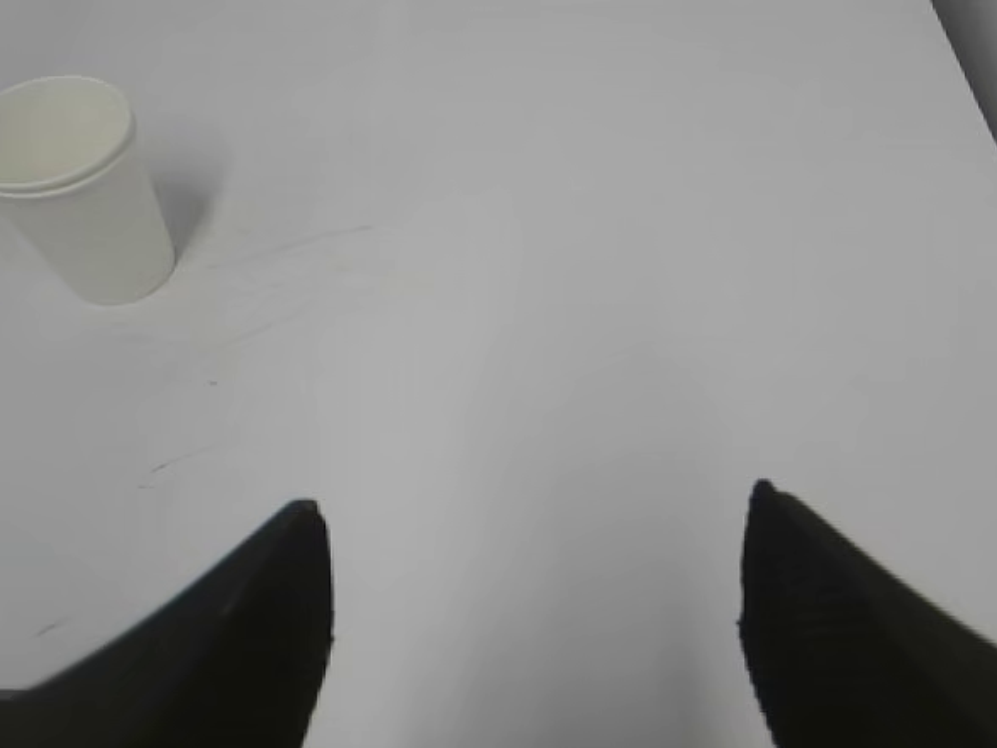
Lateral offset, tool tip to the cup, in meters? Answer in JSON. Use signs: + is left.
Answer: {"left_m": 0.185}
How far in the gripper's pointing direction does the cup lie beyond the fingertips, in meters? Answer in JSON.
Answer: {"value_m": 0.256}
